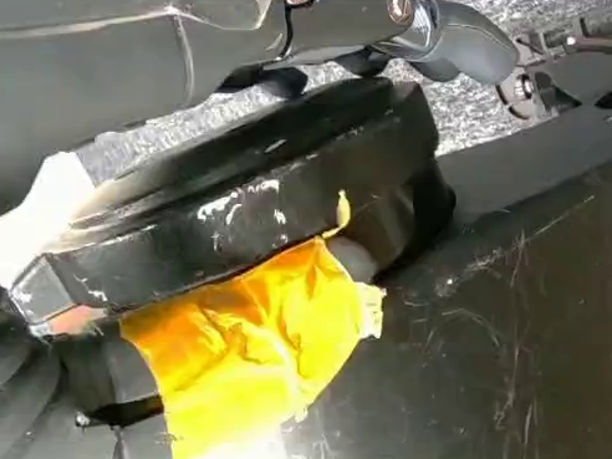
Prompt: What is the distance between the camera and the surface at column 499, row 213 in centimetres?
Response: 10.6 cm.

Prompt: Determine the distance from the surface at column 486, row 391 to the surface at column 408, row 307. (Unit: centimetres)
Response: 2.6 cm.

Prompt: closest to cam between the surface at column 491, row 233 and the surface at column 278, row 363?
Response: The surface at column 278, row 363.

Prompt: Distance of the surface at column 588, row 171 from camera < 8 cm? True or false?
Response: False.

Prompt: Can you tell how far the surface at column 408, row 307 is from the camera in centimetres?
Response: 9.5 cm.

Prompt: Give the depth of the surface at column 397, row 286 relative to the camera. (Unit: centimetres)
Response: 9.6 cm.

